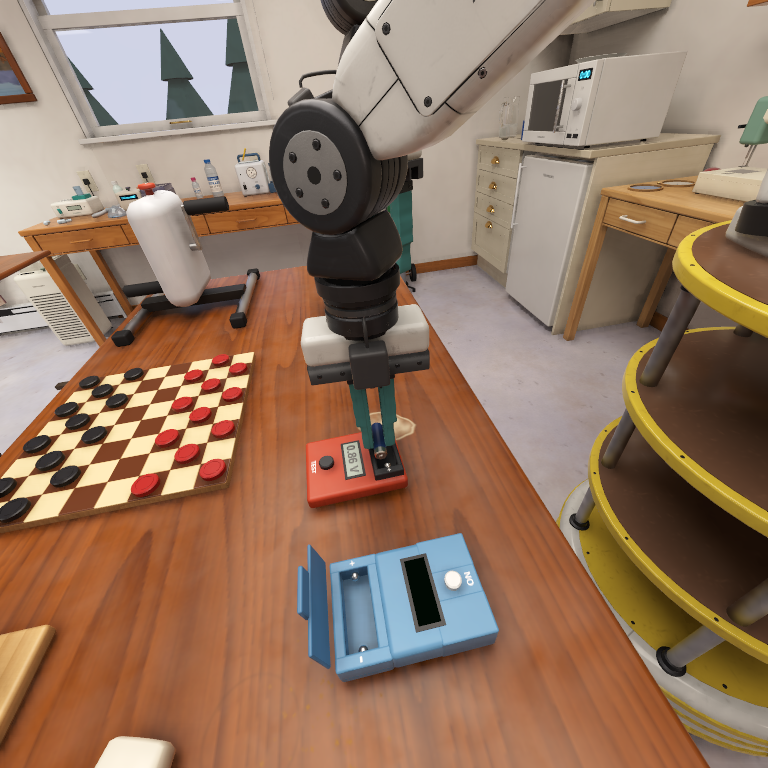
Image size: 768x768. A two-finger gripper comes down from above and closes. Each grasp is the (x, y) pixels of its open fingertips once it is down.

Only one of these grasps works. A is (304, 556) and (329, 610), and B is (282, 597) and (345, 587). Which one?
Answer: B

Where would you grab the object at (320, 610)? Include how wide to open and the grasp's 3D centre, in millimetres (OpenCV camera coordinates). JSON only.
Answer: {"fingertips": [[291, 610], [335, 599]], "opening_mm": 33, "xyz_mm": [-53, 168, 262]}

